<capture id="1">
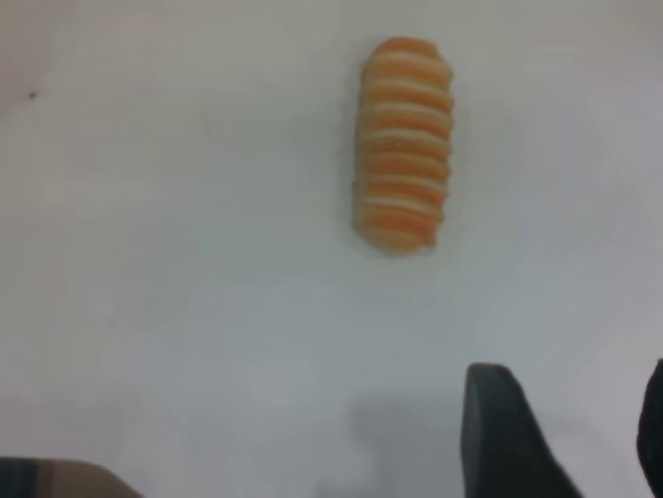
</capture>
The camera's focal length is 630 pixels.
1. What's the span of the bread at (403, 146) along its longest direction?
14.5 centimetres
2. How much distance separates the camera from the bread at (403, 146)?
39.2 centimetres
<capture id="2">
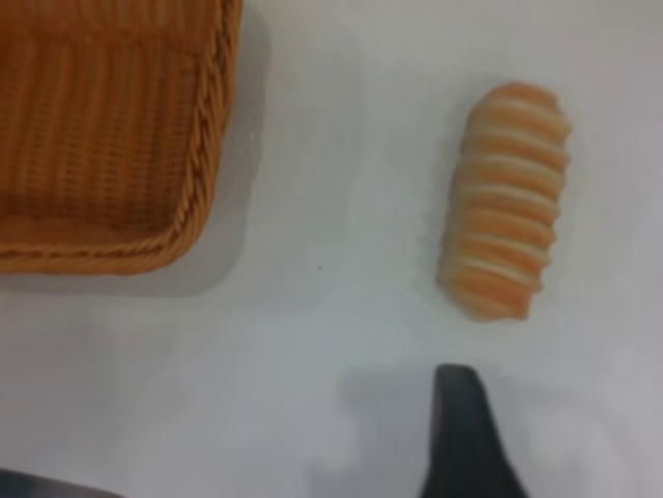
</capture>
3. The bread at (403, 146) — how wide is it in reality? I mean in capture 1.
6.1 centimetres
